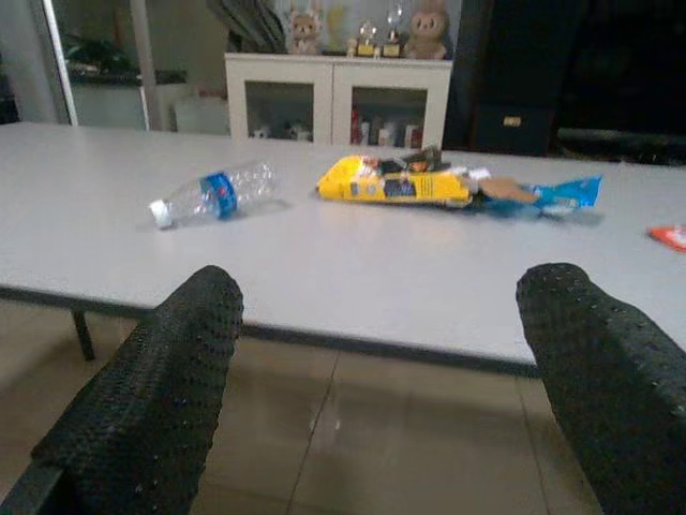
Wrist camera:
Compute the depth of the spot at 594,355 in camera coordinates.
approximately 7.3 cm
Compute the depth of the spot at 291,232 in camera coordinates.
approximately 47.9 cm
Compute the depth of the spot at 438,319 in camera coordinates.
approximately 33.4 cm
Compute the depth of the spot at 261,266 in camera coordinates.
approximately 40.1 cm
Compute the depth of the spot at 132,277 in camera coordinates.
approximately 37.5 cm
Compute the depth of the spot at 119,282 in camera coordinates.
approximately 36.6 cm
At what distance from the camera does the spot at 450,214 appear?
approximately 55.4 cm
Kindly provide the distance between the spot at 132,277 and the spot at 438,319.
approximately 26.2 cm
